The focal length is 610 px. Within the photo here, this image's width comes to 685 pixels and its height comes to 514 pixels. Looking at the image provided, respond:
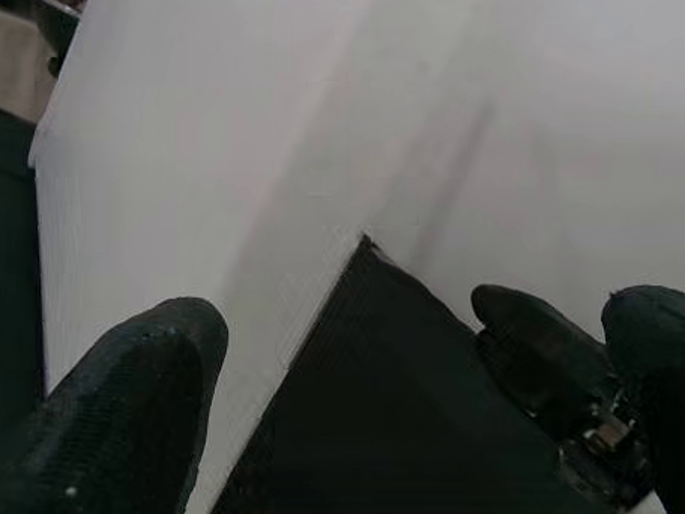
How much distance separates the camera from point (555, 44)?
2.640 ft

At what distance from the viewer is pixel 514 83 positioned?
834mm

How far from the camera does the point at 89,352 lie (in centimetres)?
8.1

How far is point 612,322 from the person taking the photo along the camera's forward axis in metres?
0.097

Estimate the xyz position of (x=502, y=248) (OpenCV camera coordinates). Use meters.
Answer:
(0.214, -0.011, 0.806)

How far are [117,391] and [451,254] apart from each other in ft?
2.632

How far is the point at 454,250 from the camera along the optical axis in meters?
0.851

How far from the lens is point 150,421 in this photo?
0.073 m

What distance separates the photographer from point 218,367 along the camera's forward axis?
3.95 inches

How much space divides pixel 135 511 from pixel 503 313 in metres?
0.233

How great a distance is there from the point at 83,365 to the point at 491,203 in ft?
2.592

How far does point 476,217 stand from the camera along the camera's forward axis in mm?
836

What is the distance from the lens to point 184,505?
0.294 feet

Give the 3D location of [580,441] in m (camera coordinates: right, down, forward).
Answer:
(0.095, 0.073, 0.239)

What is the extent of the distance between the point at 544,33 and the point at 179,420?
85.8 centimetres

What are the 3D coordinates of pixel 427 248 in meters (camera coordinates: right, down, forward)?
(0.124, -0.012, 0.882)
